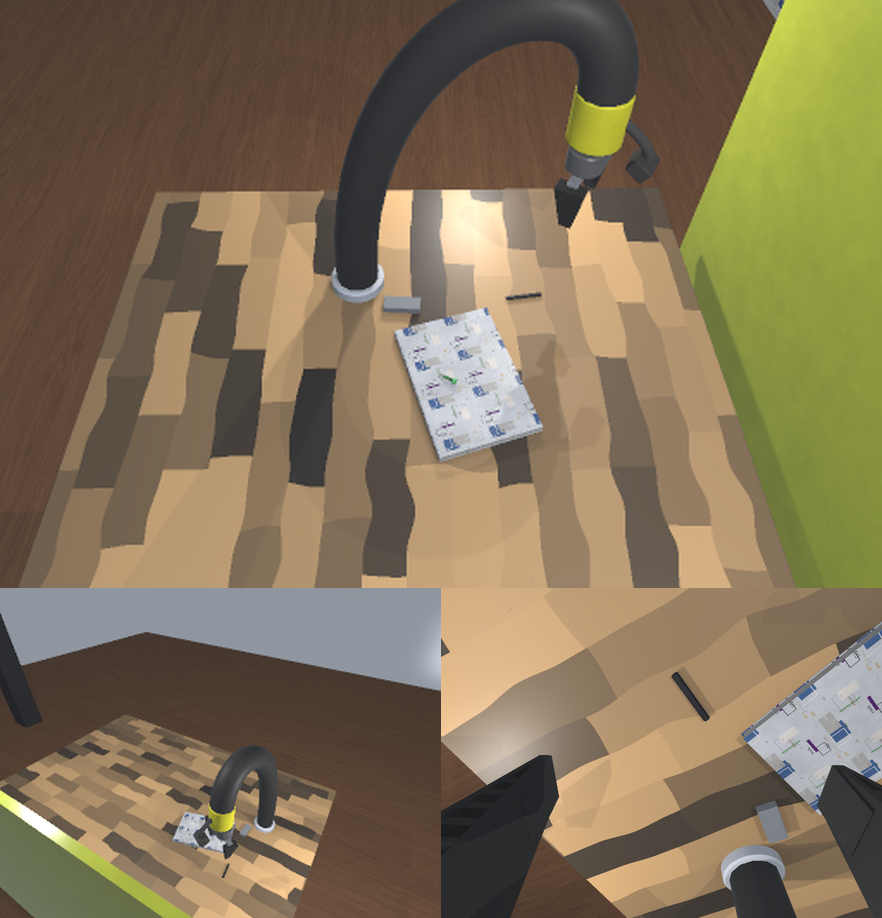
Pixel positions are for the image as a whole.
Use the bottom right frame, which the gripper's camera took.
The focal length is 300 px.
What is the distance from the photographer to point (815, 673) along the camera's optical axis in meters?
0.306

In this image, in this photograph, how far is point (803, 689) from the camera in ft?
1.009

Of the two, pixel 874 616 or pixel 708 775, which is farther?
pixel 708 775

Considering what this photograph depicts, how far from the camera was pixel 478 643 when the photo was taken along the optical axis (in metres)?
0.292

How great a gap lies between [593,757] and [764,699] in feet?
0.662

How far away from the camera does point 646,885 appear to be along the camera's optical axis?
18.94 inches

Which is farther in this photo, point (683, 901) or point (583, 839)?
point (683, 901)

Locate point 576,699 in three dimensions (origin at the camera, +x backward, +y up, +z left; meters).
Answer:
(-0.321, 0.057, 0.089)

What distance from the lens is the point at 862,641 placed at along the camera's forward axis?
286 mm

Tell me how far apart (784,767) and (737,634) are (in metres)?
0.160

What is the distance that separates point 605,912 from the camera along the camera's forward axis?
157.1 cm

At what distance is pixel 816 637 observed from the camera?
0.949 feet

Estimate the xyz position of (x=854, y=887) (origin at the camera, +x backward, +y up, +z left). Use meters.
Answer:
(-0.483, -0.216, -0.308)

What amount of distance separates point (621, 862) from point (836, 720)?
0.341 meters

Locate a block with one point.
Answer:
(771, 821)

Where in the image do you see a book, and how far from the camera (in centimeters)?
(828,722), 32.1 centimeters

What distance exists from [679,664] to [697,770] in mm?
131

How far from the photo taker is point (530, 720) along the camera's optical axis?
1.094ft

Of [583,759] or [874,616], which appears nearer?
[874,616]
